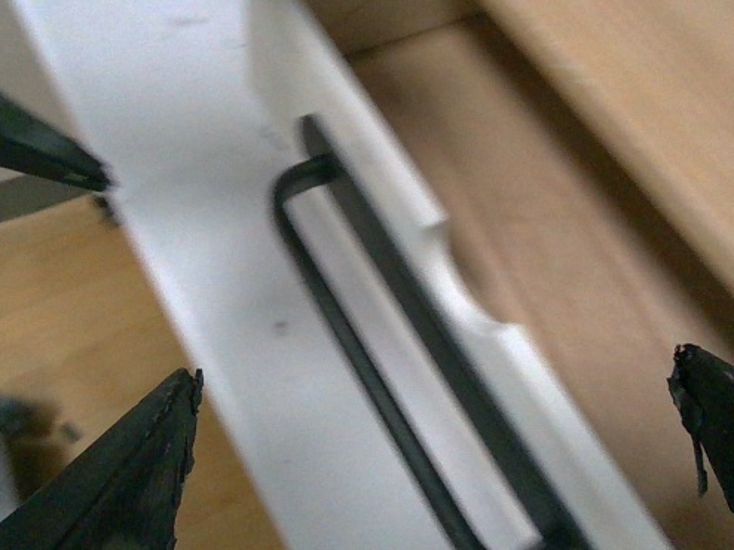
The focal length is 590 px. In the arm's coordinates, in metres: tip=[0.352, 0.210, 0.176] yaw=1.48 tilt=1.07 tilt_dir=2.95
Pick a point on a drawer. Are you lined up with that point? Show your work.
Drawer: at (568, 292)
Where the gripper would land if lowered vertically: (287, 521)
Gap right in the picture ≈ 0.111 m
Gap up in the picture ≈ 0.086 m
Picture right, in the arm's axes = (cos(yaw), sin(yaw)) = (cos(1.48), sin(1.48)) = (0.091, 0.996)
Picture up, in the arm's axes = (-sin(yaw), cos(yaw)) = (-0.996, 0.091)
Move = gap right × picture right + gap up × picture up = 0.111 × (0.091, 0.996) + 0.086 × (-0.996, 0.091) = (-0.076, 0.118) m
Target = tip + move = (0.352, 0.210) + (-0.076, 0.118) = (0.276, 0.328) m
Length of the move = √((-0.076)² + 0.118²) = 0.140 m
Lined up (within 0.02 m)? 0.140 ≥ 0.02, so no
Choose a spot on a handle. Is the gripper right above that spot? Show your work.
Handle: at (562, 544)
Where the gripper would land if lowered vertically: (287, 521)
Gap right in the picture ≈ 0.072 m
Gap up in the picture ≈ -0.021 m
Picture right, in the arm's axes = (cos(yaw), sin(yaw)) = (cos(1.48), sin(1.48)) = (0.091, 0.996)
Picture up, in the arm's axes = (-sin(yaw), cos(yaw)) = (-0.996, 0.091)
Move = gap right × picture right + gap up × picture up = 0.072 × (0.091, 0.996) + (-0.021) × (-0.996, 0.091) = (0.027, 0.070) m
Target = tip + move = (0.352, 0.210) + (0.027, 0.070) = (0.379, 0.280) m
Length of the move = √(0.027² + 0.070²) = 0.075 m
Lined up (within 0.02 m)? 0.075 ≥ 0.02, so no
